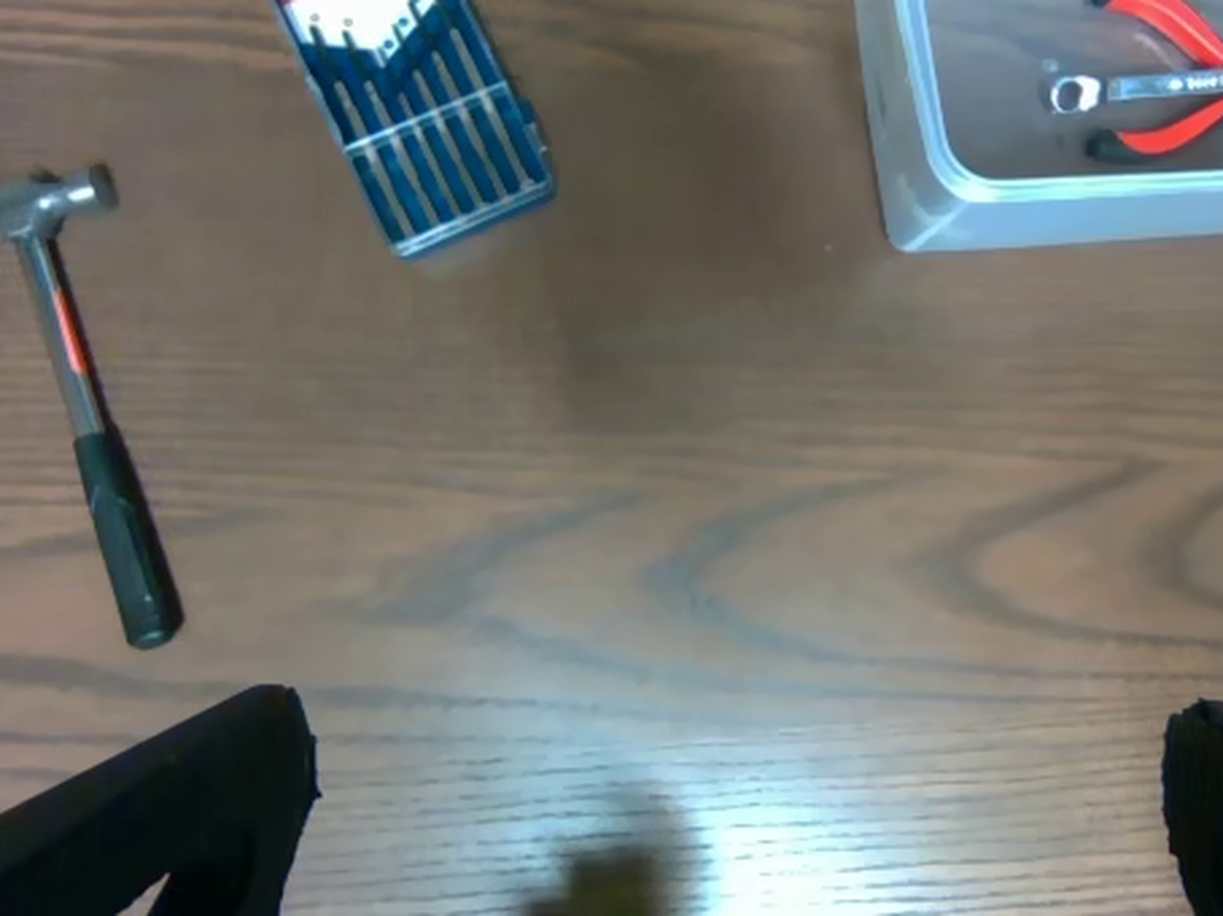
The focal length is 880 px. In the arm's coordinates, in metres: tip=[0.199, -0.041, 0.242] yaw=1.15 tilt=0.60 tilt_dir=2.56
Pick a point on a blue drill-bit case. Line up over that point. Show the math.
Blue drill-bit case: pixel (432, 122)
Spot straight below the gripper: (665, 602)
Error right in the picture ~ -0.097 m
Error up in the picture ~ 0.188 m
Picture right, in the arm's axes = (cos(yaw), sin(yaw)) = (cos(1.15), sin(1.15)) = (0.408, 0.913)
Picture up, in the arm's axes = (-sin(yaw), cos(yaw)) = (-0.913, 0.408)
Move = error right * picture right + error up * picture up = -0.097 * (0.408, 0.913) + 0.188 * (-0.913, 0.408) = (-0.211, -0.012) m
Goal = tip + move = (0.199, -0.041) + (-0.211, -0.012) = (-0.012, -0.053) m
Distance to move = sqrt((-0.211)**2 + (-0.012)**2) = 0.211 m
Already lined up (within 0.02 m)? 0.211 >= 0.02, so no
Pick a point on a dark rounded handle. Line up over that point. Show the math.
Dark rounded handle: pixel (152, 615)
Spot straight below the gripper: (665, 602)
Error right in the picture ~ -0.188 m
Error up in the picture ~ -0.006 m
Picture right, in the arm's axes = (cos(yaw), sin(yaw)) = (cos(1.15), sin(1.15)) = (0.408, 0.913)
Picture up, in the arm's axes = (-sin(yaw), cos(yaw)) = (-0.913, 0.408)
Move = error right * picture right + error up * picture up = -0.188 * (0.408, 0.913) + (-0.006) * (-0.913, 0.408) = (-0.071, -0.174) m
Goal = tip + move = (0.199, -0.041) + (-0.071, -0.174) = (0.128, -0.215) m
Distance to move = sqrt((-0.071)**2 + (-0.174)**2) = 0.188 m
Already lined up (within 0.02 m)? 0.188 >= 0.02, so no
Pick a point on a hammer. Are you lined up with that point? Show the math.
Hammer: pixel (25, 206)
Spot straight below the gripper: (665, 602)
Error right in the picture ~ -0.248 m
Error up in the picture ~ 0.147 m
Picture right, in the arm's axes = (cos(yaw), sin(yaw)) = (cos(1.15), sin(1.15)) = (0.408, 0.913)
Picture up, in the arm's axes = (-sin(yaw), cos(yaw)) = (-0.913, 0.408)
Move = error right * picture right + error up * picture up = -0.248 * (0.408, 0.913) + 0.147 * (-0.913, 0.408) = (-0.235, -0.166) m
Goal = tip + move = (0.199, -0.041) + (-0.235, -0.166) = (-0.036, -0.207) m
Distance to move = sqrt((-0.235)**2 + (-0.166)**2) = 0.288 m
Lined up (within 0.02 m)? 0.288 >= 0.02, so no
